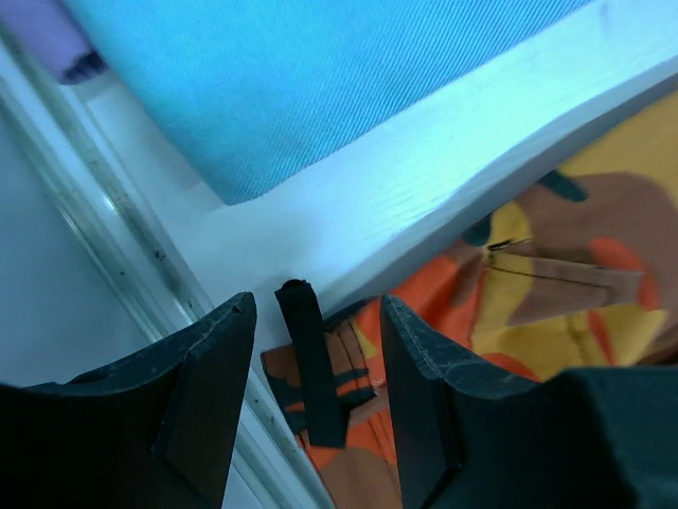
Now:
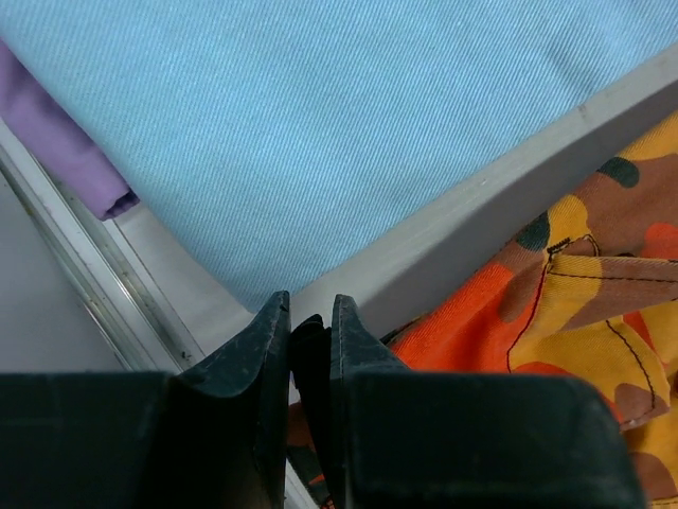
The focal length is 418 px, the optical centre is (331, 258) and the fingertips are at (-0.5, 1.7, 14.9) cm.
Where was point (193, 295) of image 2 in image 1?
[169, 189]
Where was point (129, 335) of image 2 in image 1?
[101, 231]
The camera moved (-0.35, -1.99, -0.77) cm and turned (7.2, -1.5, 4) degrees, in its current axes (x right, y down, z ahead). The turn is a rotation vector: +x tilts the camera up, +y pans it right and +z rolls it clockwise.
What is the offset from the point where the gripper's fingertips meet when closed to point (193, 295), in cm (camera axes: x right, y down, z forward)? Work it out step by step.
In image 1: (169, 189)
Lens distortion: small
Corrected for the turn = (169, 189) rotated by (-7.2, 1.5, -4) degrees = (181, 253)
Parallax in y = 253 - 295 = -42 px
Pixels from centre = 253 - 258 = -5 px
Depth = (focal length · move down - pixels from centre · move ahead) / parallax = (418 · (-1.99) - (-5) · (-0.77)) / (-42) = (-831.82 - 3.85) / (-42) = -835.67 / (-42) = 19.9 cm
Right of the camera = (x - centre x) · depth / focal length = (193 - 331) · 19.9 / 418 = -6.6 cm
Down from the camera = (y - centre y) · depth / focal length = (295 - 258) · 19.9 / 418 = 1.8 cm
From the fingertips = (right, down, depth) - fingertips = (-6.6, 1.8, 19.9) - (-0.5, 1.7, 14.9) = (-6.1, 0.1, 5.0) cm
Is that point where the fingertips would close? no
